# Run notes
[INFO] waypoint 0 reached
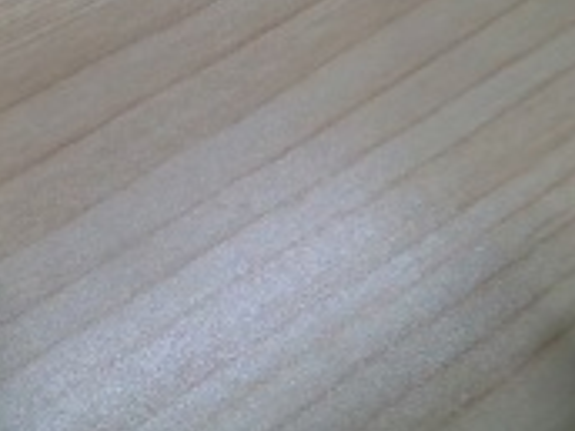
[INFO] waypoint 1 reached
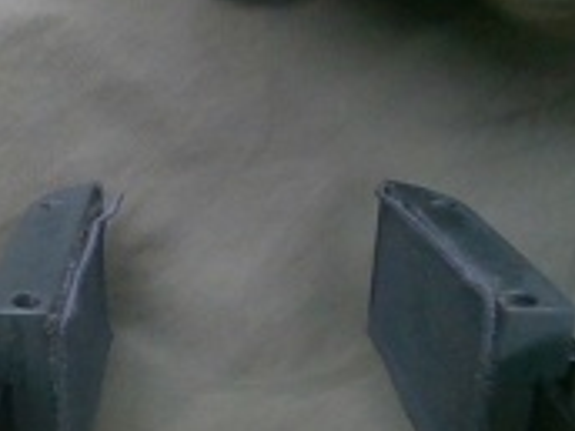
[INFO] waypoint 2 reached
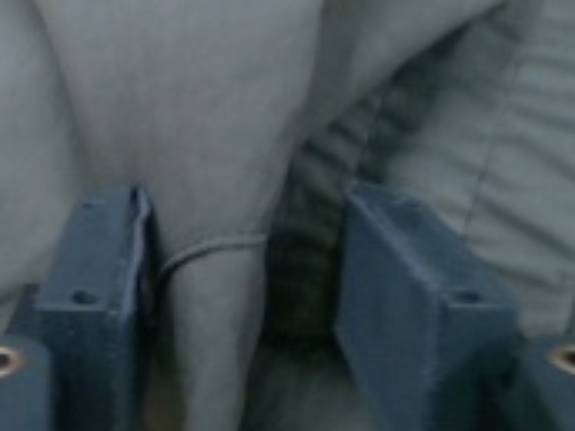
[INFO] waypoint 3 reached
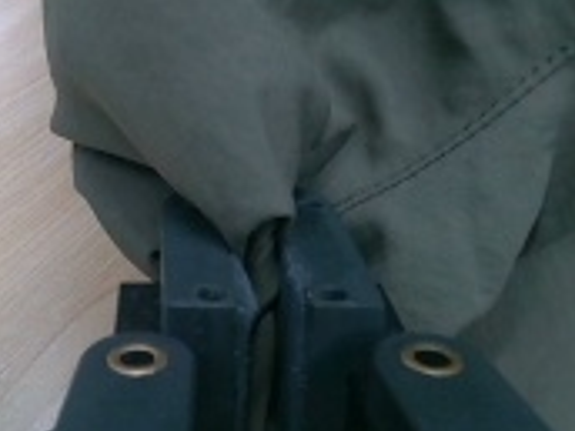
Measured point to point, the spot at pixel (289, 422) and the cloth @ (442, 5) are 2.7 inches apart.
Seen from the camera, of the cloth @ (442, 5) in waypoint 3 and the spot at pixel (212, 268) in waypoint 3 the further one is the cloth @ (442, 5) in waypoint 3.
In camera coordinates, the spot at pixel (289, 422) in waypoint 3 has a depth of 3.3 inches.
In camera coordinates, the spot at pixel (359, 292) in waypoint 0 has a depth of 4.1 inches.
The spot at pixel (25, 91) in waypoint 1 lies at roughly 5.9 inches from the camera.
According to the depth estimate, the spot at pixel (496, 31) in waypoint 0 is 5.1 inches from the camera.
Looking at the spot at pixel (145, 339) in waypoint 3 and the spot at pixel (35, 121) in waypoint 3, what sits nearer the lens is the spot at pixel (145, 339) in waypoint 3.
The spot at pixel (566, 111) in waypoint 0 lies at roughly 4.8 inches from the camera.
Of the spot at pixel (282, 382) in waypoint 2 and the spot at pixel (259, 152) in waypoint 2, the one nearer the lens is the spot at pixel (259, 152) in waypoint 2.
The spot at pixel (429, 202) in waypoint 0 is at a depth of 4.4 inches.
